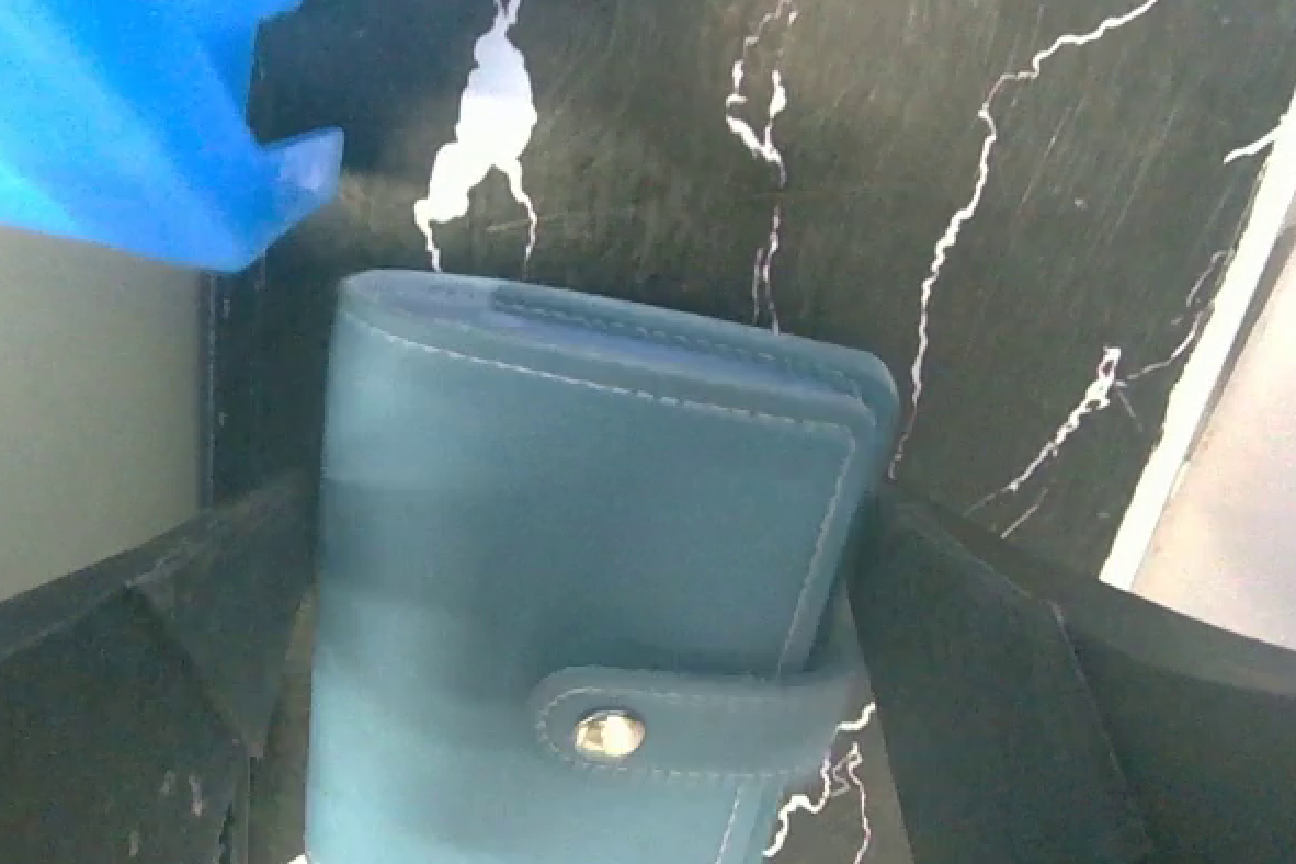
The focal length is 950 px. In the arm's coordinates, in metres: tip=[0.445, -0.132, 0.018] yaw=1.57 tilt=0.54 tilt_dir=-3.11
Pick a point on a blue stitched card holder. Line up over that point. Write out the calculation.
Blue stitched card holder: at (606, 459)
Spot straight below the gripper: (573, 493)
Gap right in the image ≈ 0.004 m
Gap up in the image ≈ 0.019 m
Image right, in the arm's axes = (cos(yaw), sin(yaw)) = (cos(1.57), sin(1.57)) = (0.001, 1.000)
Image up, in the arm's axes = (-sin(yaw), cos(yaw)) = (-1.000, 0.001)
Move = gap right · image right + gap up · image up = 0.004 · (0.001, 1.000) + 0.019 · (-1.000, 0.001) = (-0.019, 0.004) m
New position = tip + move = (0.445, -0.132) + (-0.019, 0.004) = (0.426, -0.128) m
Distance to move = √((-0.019)² + 0.004²) = 0.019 m
Lined up already (within 0.02 m)? 0.019 < 0.02, so yes
